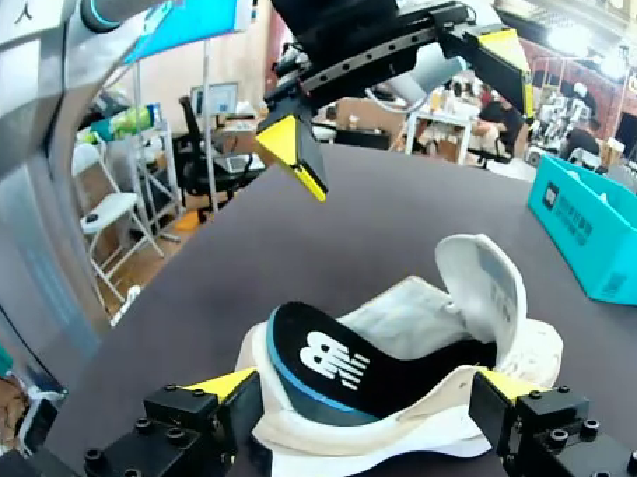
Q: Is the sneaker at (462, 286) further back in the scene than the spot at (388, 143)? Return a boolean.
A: False
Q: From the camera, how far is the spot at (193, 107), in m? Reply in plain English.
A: From where the picture was taken, the spot at (193, 107) is about 2.512m away.
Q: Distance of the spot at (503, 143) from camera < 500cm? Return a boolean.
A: True
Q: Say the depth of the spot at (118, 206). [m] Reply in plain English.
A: Along the camera's viewing axis, the spot at (118, 206) is 1.320m out.
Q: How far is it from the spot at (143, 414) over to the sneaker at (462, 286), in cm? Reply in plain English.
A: Going straight from the spot at (143, 414) to the sneaker at (462, 286) covers 28.8cm.
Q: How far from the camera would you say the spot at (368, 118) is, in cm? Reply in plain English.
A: The distance from the camera to the spot at (368, 118) is 249.4cm.
